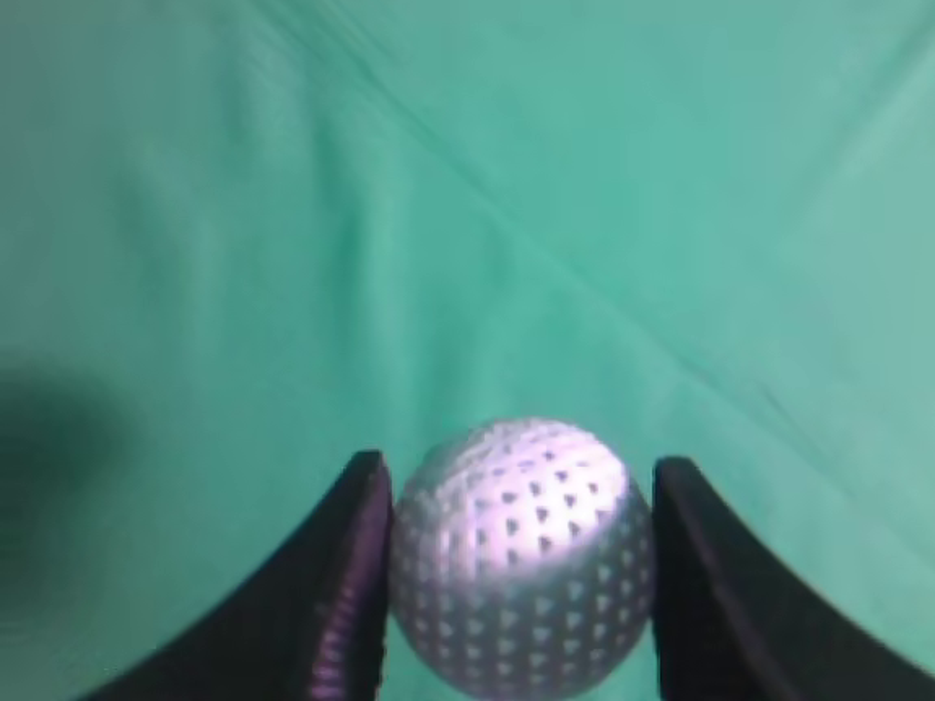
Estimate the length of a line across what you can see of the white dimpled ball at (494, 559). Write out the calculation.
True size ~ 3.4 cm
Edges: (392, 559), (652, 559)
Size in the image = 652 - 392 = 260 px
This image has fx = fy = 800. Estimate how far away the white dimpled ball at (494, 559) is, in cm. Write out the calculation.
Depth = focal length * true size / size in the image = 800 * 3.4 / 260 = 10.5 cm
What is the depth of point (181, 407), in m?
0.303
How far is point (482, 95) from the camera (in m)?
0.310
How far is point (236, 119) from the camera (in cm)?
31.1
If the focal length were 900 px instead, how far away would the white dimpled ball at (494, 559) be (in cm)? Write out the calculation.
Depth = focal length * true size / size in the image = 900 * 3.4 / 260 = 11.8 cm
